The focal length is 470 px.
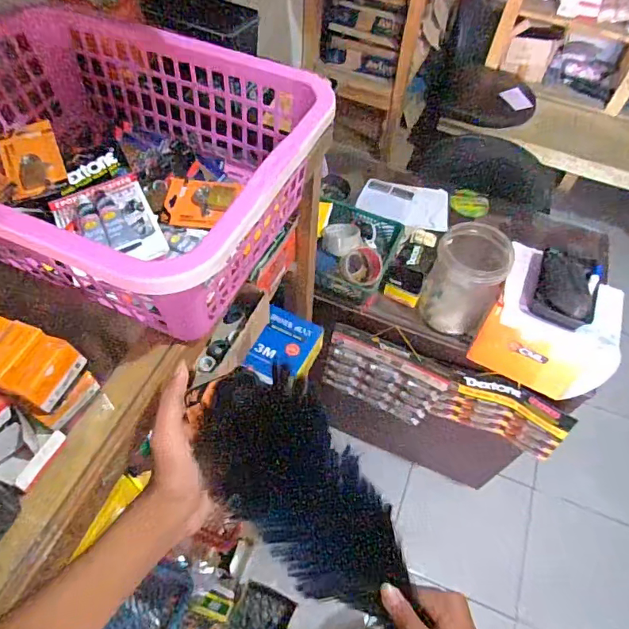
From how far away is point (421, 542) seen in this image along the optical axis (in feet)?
5.659

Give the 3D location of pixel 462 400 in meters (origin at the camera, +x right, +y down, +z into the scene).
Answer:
(0.376, 0.218, 1.189)

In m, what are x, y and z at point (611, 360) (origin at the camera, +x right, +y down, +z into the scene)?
(0.570, 0.088, 0.899)

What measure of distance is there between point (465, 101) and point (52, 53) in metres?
2.153

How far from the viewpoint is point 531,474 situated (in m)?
1.607

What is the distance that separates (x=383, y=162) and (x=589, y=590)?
5.264 feet

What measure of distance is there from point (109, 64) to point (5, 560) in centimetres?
54.4

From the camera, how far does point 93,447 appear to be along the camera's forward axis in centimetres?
41.1

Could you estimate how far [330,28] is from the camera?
1504 millimetres

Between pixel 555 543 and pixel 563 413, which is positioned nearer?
pixel 563 413

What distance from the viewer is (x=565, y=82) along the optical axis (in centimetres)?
236.3

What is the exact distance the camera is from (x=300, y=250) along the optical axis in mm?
902

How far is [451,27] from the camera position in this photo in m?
2.074

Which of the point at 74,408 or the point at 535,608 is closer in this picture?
the point at 74,408

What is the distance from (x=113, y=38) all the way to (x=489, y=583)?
186.9 centimetres

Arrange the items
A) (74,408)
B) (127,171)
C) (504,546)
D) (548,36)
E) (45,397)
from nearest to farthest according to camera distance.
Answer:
(45,397)
(74,408)
(127,171)
(504,546)
(548,36)

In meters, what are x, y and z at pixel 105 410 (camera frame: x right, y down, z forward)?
(-0.188, 0.086, 0.427)

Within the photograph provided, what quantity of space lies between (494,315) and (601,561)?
1095 millimetres

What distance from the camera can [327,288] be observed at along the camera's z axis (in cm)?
107.9

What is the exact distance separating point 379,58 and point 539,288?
1007mm

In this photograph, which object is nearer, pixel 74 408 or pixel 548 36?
pixel 74 408

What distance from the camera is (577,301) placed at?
0.890 metres

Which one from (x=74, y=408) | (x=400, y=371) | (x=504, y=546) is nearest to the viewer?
(x=74, y=408)
